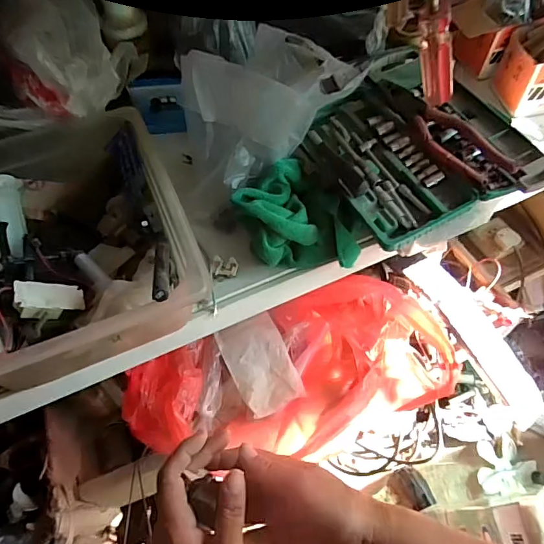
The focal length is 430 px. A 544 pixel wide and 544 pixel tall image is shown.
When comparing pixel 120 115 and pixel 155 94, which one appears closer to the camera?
pixel 120 115

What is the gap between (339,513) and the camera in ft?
1.097

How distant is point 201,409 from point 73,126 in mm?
401

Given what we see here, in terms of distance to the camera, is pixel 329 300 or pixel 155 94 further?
pixel 329 300

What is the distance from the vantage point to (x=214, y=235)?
0.557 m

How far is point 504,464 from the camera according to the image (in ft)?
4.261

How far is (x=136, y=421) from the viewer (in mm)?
556

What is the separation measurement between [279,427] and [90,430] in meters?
0.318

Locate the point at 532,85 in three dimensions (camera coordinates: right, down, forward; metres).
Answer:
(0.369, -0.264, 0.614)

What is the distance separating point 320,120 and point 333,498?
430mm

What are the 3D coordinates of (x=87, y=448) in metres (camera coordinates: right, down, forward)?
(-0.297, 0.285, 0.699)

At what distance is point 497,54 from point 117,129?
57.9 centimetres

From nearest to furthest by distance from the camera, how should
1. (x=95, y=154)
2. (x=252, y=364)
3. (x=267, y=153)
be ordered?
(x=267, y=153), (x=95, y=154), (x=252, y=364)

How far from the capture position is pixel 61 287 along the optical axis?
45.4cm

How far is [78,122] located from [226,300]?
29.5 centimetres

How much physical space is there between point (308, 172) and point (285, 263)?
0.123 meters

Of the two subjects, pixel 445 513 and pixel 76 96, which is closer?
pixel 76 96

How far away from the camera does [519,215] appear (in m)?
1.020

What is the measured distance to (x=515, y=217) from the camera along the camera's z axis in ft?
3.364

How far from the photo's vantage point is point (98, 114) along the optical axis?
1.812 ft

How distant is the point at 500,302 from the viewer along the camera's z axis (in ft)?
2.730

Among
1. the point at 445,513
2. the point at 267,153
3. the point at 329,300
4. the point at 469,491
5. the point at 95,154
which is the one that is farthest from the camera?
the point at 469,491

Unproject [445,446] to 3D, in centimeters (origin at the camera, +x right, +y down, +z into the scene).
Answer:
(52.2, 52.4, 130.2)
